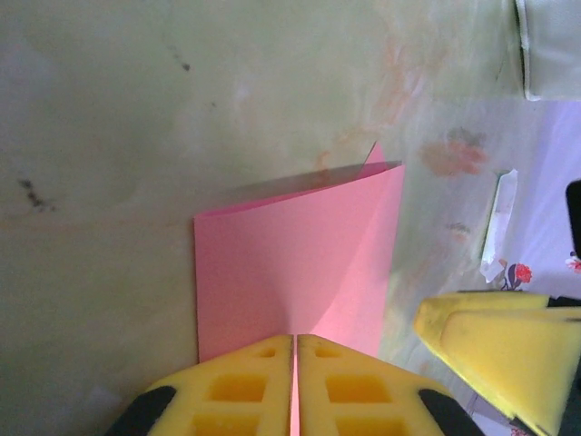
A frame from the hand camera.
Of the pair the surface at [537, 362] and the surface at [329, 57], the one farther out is the surface at [537, 362].
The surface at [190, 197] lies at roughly 0.066 metres from the camera.
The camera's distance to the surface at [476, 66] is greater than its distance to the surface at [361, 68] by 0.089 metres.
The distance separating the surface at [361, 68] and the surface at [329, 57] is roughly 0.017 metres.
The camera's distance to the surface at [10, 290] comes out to 0.047 metres.
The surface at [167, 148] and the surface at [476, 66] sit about 0.192 metres from each other.
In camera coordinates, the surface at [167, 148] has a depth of 0.060 metres.
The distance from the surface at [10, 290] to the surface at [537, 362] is 0.138 metres.
